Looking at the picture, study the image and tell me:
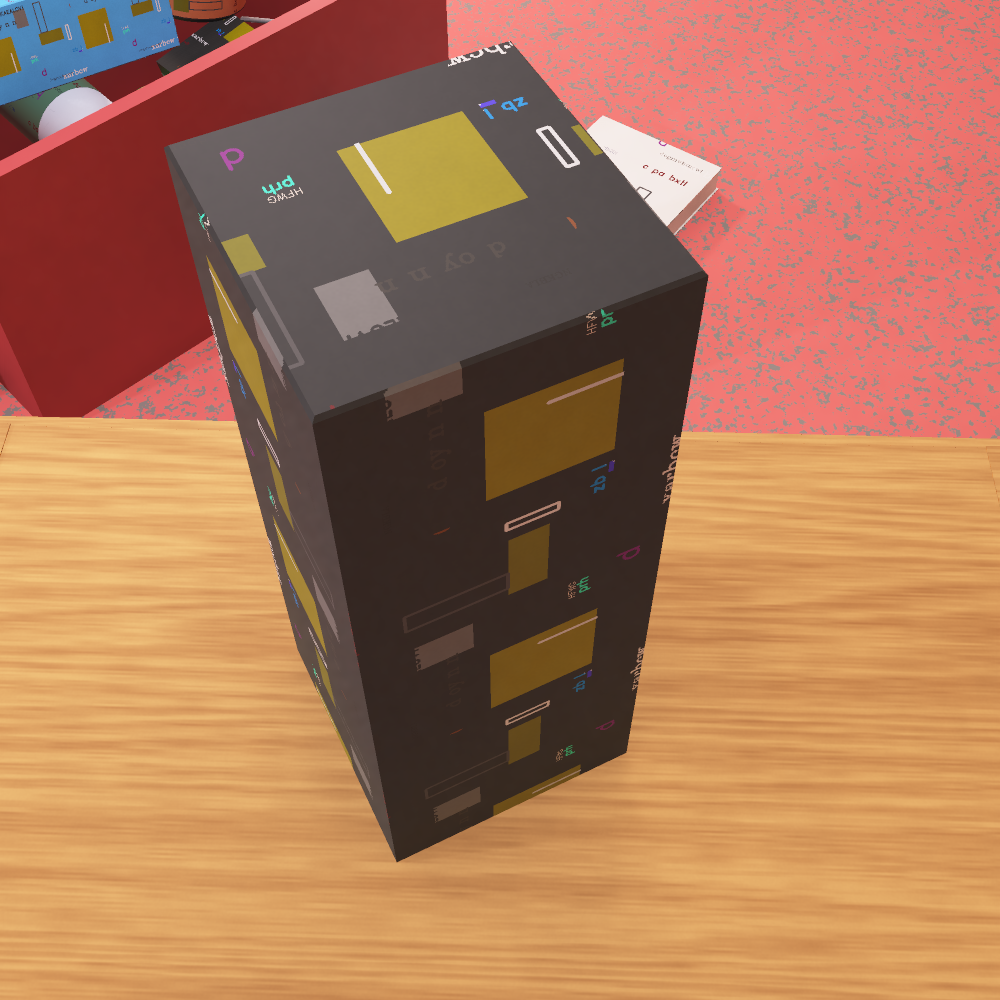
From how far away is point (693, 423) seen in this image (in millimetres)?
954

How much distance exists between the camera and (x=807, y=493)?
41.5 centimetres

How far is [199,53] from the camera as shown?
1.014 m

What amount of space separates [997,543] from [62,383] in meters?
0.709

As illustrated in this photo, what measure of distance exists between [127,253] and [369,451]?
29.43 inches

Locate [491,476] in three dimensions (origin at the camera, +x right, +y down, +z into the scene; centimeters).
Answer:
(-0.1, -0.4, 22.8)

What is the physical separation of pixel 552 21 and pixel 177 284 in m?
0.514

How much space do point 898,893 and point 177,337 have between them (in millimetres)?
766

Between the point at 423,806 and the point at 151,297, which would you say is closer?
the point at 423,806

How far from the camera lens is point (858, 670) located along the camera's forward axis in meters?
0.377

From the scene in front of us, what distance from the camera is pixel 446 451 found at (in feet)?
0.709

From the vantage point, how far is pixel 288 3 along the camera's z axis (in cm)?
111.8

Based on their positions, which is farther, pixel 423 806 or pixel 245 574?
pixel 245 574

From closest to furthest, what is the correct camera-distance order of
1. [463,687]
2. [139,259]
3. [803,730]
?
[463,687] → [803,730] → [139,259]

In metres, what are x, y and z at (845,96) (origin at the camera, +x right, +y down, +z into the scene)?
(0.314, -0.367, 1.179)

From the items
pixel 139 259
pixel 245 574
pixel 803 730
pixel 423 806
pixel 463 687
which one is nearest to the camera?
pixel 463 687

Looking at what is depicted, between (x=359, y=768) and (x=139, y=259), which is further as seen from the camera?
(x=139, y=259)

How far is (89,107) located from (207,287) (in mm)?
777

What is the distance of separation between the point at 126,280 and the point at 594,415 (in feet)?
2.462

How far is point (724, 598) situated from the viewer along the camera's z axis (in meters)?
0.392

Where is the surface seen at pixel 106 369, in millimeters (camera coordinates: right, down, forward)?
(-288, -96, 949)

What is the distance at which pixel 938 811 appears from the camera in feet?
1.154

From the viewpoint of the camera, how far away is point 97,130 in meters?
0.817
